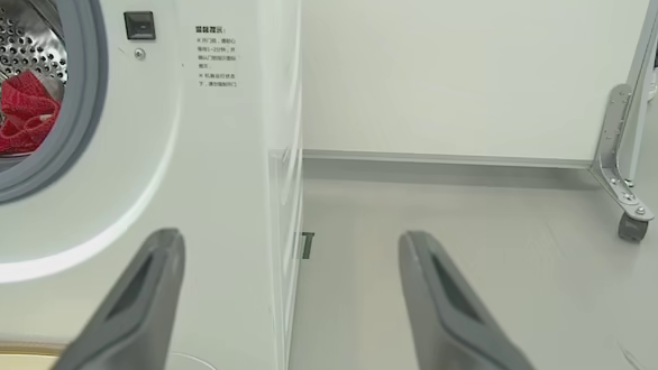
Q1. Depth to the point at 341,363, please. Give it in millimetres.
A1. 675 mm

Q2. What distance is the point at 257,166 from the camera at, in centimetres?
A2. 40.9 cm

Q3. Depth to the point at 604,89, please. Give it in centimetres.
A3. 99.6 cm

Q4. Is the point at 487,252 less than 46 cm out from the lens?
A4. no

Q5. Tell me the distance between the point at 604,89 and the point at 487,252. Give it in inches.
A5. 14.2 in

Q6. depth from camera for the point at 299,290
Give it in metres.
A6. 0.791 m

